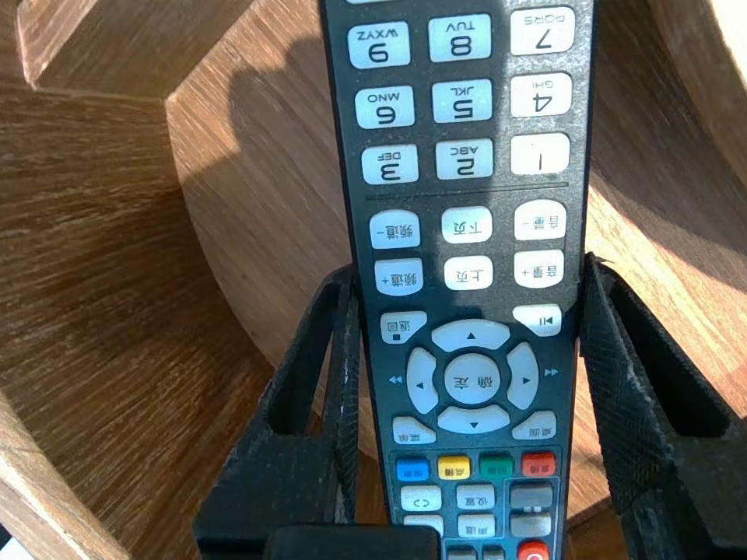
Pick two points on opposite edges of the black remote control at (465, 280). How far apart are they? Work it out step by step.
Actual size ~ 4.1 cm
Endpoints: (359, 280), (580, 280)
Apparent size = 580 - 359 = 221 px
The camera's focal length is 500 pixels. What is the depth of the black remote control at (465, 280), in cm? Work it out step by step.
Depth = focal length * actual size / apparent size = 500 * 4.1 / 221 = 9.3 cm
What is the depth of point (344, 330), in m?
0.087
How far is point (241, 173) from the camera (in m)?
0.185
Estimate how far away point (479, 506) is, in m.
0.111
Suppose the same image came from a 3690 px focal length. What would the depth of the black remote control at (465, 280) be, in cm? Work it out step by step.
Depth = focal length * actual size / apparent size = 3690 * 4.1 / 221 = 68.5 cm
